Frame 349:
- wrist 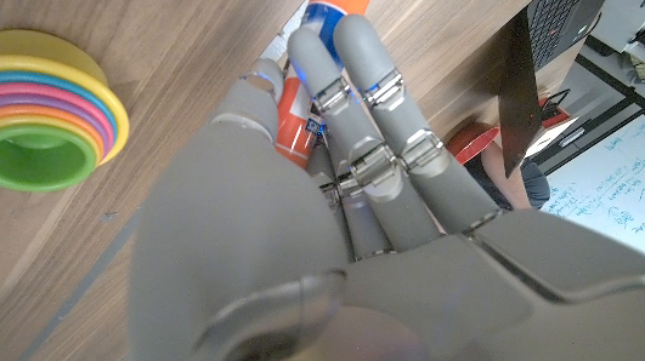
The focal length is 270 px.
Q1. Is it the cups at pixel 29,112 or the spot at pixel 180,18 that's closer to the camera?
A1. The cups at pixel 29,112

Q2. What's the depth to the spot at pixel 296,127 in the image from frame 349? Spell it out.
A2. One hundred twenty-eight millimetres

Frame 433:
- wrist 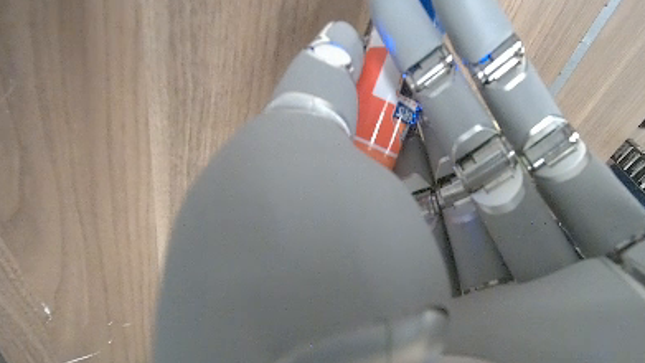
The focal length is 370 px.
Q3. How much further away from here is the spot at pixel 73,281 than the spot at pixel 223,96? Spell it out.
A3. Sixty-eight millimetres

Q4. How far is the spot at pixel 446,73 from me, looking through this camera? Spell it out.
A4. One hundred seven millimetres

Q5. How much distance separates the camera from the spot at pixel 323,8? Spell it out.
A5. Two hundred twenty-two millimetres

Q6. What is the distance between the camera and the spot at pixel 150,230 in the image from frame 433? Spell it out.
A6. Two hundred ninety-nine millimetres

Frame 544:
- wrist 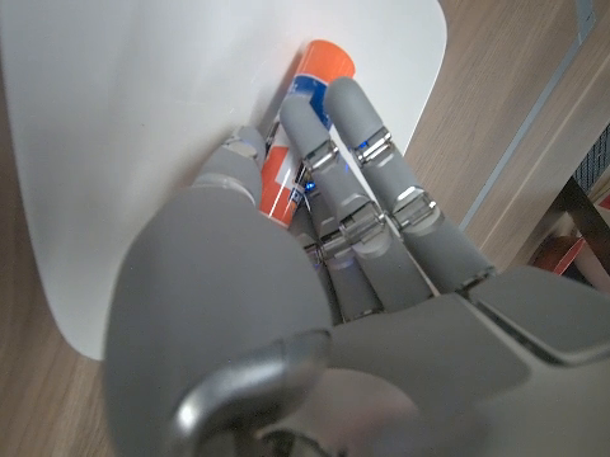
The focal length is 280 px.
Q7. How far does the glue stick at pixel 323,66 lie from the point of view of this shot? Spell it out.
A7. One hundred twenty-nine millimetres

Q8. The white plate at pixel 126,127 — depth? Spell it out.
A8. One hundred twenty millimetres

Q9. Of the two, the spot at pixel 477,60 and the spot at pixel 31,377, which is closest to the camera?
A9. The spot at pixel 31,377

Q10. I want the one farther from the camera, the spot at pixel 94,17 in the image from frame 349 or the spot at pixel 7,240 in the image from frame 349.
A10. The spot at pixel 7,240 in the image from frame 349

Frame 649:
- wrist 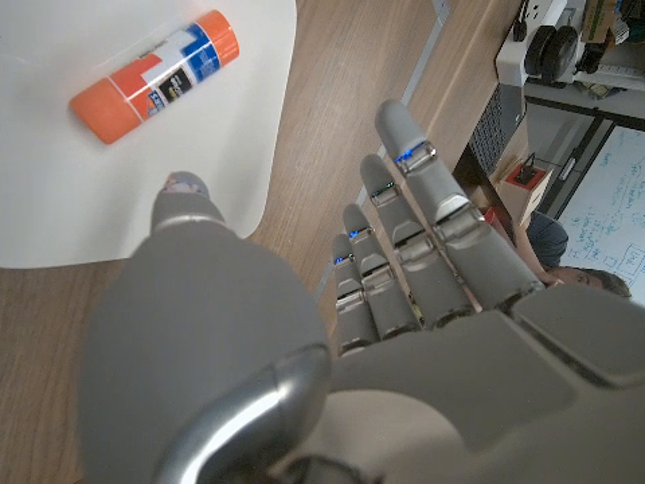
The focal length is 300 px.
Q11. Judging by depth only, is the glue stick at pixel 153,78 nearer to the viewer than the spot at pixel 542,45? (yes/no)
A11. Yes

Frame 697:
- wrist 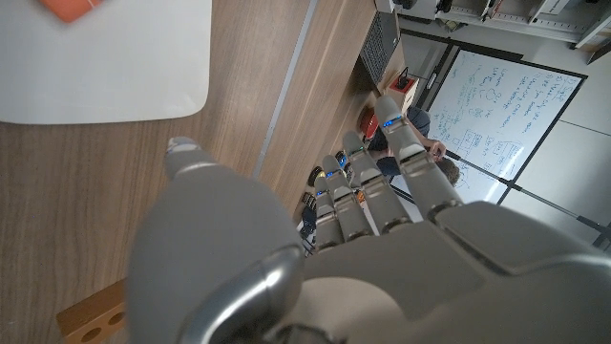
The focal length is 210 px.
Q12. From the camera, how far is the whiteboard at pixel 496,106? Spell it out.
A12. One thousand six hundred thirty millimetres

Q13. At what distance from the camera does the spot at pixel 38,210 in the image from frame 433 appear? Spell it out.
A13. Two hundred fifty-nine millimetres

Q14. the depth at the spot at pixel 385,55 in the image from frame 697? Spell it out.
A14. Eight hundred ninety-nine millimetres

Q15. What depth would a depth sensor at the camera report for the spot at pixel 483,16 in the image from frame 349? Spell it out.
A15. Three hundred seventy-six millimetres

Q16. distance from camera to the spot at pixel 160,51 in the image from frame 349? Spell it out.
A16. Two hundred four millimetres

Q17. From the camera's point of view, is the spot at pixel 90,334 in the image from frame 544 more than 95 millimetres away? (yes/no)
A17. Yes

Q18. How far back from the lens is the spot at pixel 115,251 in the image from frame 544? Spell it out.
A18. One hundred thirty-two millimetres

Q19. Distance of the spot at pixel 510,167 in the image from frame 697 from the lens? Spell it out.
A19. One thousand six hundred nine millimetres

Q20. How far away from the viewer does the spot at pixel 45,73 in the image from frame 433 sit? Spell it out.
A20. Two hundred seven millimetres

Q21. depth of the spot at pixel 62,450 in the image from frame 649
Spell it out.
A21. Two hundred seventy-six millimetres

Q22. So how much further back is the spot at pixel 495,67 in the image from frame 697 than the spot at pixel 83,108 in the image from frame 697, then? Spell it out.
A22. One thousand four hundred fourteen millimetres

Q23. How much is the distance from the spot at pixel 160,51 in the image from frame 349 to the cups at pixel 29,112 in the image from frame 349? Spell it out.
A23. Ninety-eight millimetres

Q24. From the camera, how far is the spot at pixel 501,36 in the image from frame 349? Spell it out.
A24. Five hundred twenty-three millimetres

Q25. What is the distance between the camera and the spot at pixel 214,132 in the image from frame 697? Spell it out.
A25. Three hundred fifty-nine millimetres

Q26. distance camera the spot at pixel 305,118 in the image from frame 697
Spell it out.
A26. Five hundred sixty-two millimetres

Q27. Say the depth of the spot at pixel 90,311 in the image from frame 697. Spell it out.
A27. Three hundred one millimetres

